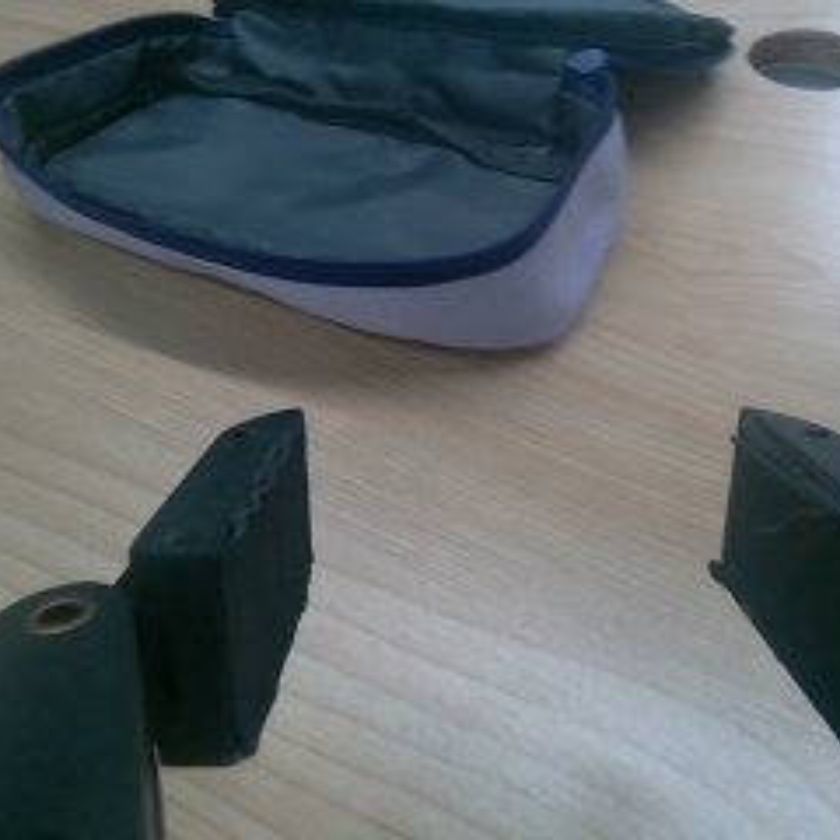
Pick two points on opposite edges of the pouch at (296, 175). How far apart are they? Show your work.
Real size ≈ 19.3 cm
Edges: (8, 175), (621, 175)
Apparent size = 621 − 8 = 613 px
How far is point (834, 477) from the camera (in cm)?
8.1
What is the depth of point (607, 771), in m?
0.158
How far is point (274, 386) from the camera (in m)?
0.229
